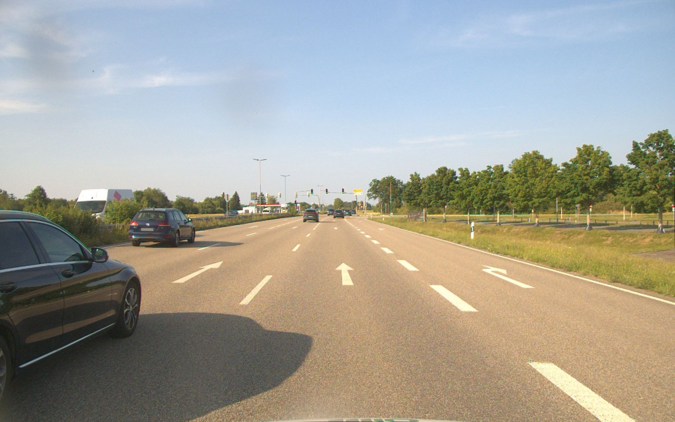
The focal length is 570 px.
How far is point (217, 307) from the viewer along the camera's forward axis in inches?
343

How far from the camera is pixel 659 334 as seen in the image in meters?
7.19

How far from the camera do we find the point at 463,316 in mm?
8281

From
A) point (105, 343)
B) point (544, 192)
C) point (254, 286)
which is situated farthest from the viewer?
point (544, 192)

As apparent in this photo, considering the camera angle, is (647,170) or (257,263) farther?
(647,170)

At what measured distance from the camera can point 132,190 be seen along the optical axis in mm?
38771

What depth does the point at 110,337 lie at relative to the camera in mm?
6576

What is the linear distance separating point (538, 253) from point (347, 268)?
731 centimetres

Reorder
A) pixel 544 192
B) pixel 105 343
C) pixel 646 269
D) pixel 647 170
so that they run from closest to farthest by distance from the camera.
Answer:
pixel 105 343 → pixel 646 269 → pixel 647 170 → pixel 544 192

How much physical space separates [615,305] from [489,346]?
13.4ft

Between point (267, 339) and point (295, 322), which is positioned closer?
point (267, 339)

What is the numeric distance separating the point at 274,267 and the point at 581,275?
7.64 m

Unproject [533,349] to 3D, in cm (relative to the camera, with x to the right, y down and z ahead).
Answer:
(213, 151, 636)

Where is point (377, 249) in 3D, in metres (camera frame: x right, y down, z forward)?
(1.33, 1.55, 21.93)

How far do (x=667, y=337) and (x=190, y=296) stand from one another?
23.7 feet

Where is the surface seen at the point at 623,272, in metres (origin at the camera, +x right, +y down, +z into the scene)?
(6.57, 1.45, 13.29)

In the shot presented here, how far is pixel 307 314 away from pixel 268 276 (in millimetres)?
4743

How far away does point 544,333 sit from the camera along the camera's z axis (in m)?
7.19

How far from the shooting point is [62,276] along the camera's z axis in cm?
510

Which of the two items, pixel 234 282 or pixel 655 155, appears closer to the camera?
pixel 234 282

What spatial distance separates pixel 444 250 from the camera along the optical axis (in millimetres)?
22126

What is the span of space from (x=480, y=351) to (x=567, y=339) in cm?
137

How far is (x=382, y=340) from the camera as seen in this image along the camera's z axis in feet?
21.7
